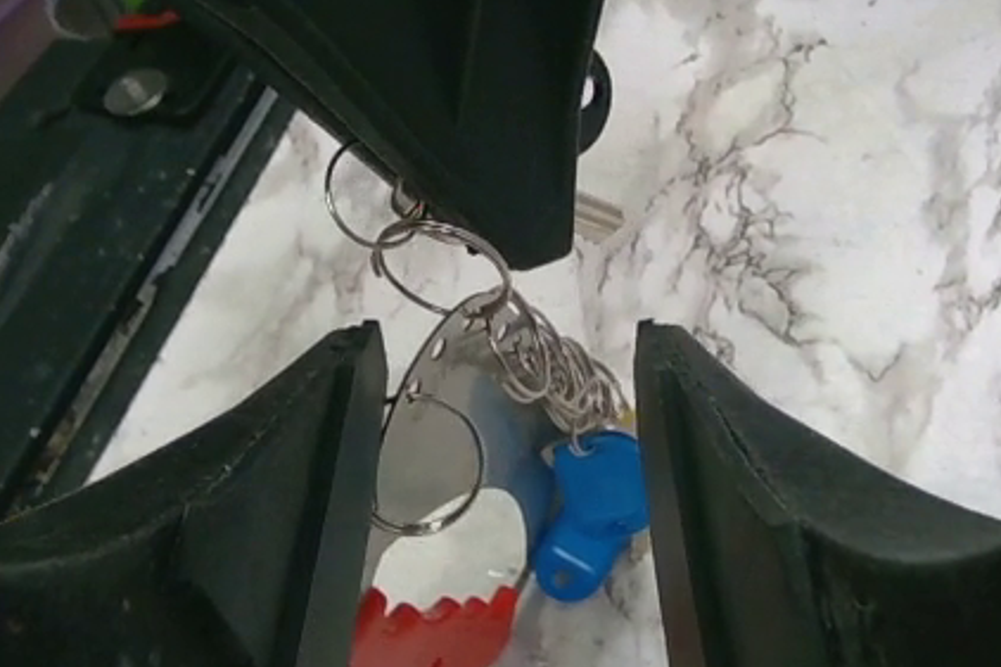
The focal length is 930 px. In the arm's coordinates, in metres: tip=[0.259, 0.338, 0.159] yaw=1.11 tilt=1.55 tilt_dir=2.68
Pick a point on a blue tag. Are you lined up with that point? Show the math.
Blue tag: pixel (570, 544)
Going straight down, the gripper lands at: (586, 617)
Error right in the picture ≈ -0.002 m
Error up in the picture ≈ 0.013 m
Picture right, in the arm's axes = (cos(yaw), sin(yaw)) = (cos(1.11), sin(1.11)) = (0.445, 0.896)
Picture up, in the arm's axes = (-sin(yaw), cos(yaw)) = (-0.896, 0.445)
Move = error right · picture right + error up · picture up = -0.002 · (0.445, 0.896) + 0.013 · (-0.896, 0.445) = (-0.013, 0.004) m
Goal = tip + move = (0.259, 0.338) + (-0.013, 0.004) = (0.246, 0.342) m
Length of the move = √((-0.013)² + 0.004²) = 0.014 m
Lined up (within 0.02 m)? 0.014 < 0.02, so yes
